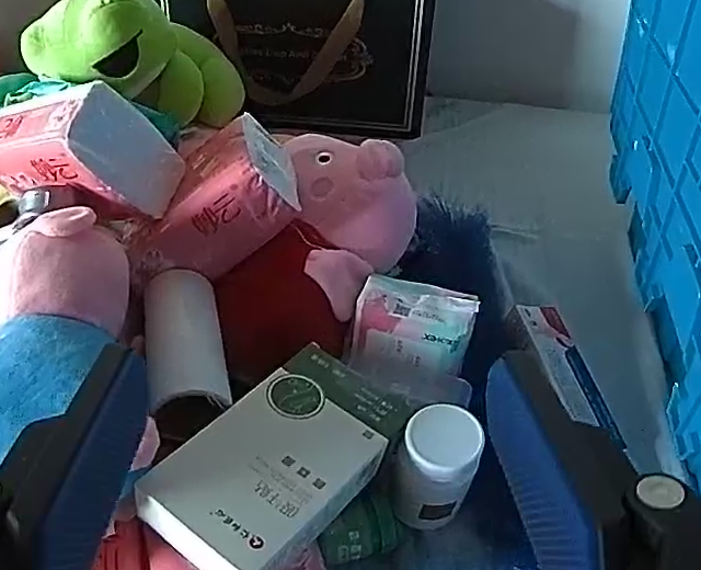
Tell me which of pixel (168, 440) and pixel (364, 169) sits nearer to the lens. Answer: Pixel (168, 440)
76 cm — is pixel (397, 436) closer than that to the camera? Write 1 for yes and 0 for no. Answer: 1
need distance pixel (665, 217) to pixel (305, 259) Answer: 23.0 cm
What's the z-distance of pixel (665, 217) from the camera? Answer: 39.3 cm
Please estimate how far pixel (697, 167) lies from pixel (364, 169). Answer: 21.3 cm
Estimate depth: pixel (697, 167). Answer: 34.9 cm
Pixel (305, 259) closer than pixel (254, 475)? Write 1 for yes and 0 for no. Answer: 0
